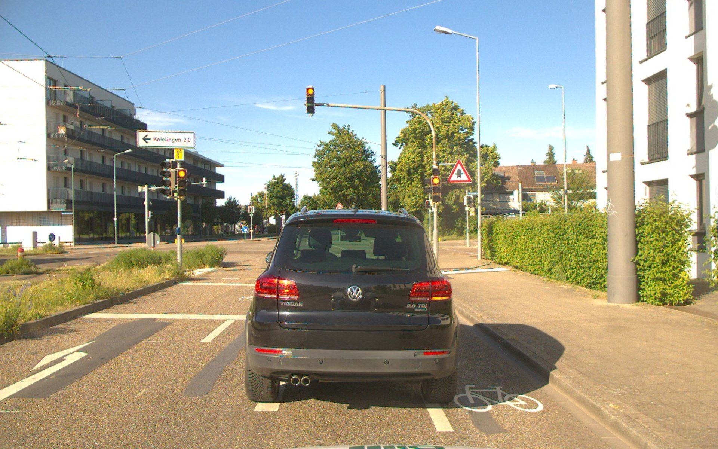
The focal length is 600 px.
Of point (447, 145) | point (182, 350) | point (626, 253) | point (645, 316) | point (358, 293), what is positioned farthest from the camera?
point (447, 145)

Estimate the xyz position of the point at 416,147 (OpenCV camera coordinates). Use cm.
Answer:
(426, -571, 4971)

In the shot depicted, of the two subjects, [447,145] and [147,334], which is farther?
[447,145]

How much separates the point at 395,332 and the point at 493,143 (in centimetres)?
4837

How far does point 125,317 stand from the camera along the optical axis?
32.4ft

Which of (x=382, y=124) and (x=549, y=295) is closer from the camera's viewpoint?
(x=549, y=295)

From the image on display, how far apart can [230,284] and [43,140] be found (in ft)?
159

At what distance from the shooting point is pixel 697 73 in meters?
15.4

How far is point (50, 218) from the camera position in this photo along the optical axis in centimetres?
5732

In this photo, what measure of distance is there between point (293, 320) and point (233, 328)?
4704mm

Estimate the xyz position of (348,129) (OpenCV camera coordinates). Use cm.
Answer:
(-188, -997, 6885)

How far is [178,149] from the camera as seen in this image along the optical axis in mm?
19286

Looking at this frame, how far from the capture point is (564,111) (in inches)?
1245

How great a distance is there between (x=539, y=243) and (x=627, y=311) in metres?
6.58

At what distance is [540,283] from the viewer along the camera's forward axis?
1441 cm

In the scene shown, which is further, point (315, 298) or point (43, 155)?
point (43, 155)

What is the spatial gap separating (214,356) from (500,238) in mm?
15052

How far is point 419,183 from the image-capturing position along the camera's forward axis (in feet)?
161

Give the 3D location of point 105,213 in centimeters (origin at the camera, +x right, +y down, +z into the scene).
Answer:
(-3199, -90, 7443)

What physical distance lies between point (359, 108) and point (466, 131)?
106 feet

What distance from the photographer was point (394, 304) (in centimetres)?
466

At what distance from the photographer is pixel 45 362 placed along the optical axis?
6655mm

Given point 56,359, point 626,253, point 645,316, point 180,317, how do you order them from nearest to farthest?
point 56,359
point 645,316
point 180,317
point 626,253
